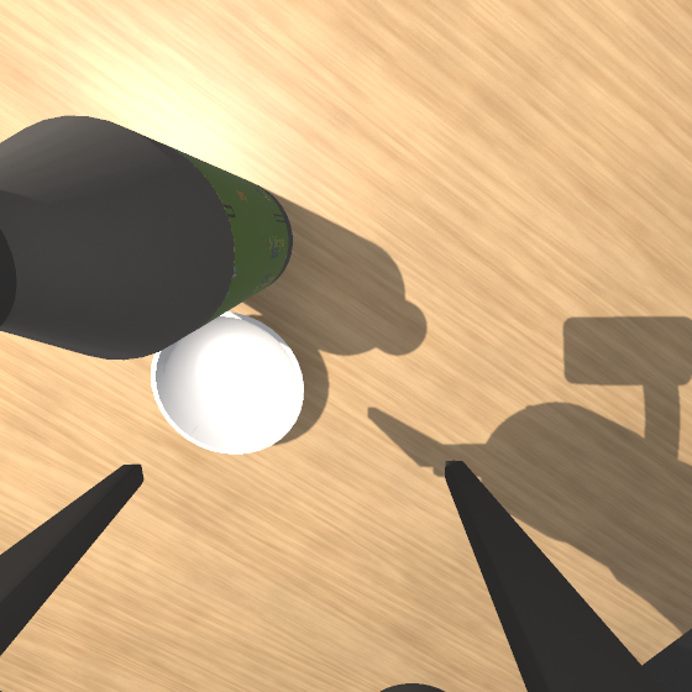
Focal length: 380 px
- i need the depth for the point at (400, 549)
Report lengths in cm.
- Estimated at 29.6 cm.
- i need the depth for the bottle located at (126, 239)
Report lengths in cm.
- Estimated at 8.6 cm.
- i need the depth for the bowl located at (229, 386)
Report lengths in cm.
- Estimated at 25.7 cm.
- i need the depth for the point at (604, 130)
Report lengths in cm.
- Estimated at 20.9 cm.
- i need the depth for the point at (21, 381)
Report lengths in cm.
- Estimated at 26.6 cm.
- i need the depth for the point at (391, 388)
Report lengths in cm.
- Estimated at 25.7 cm.
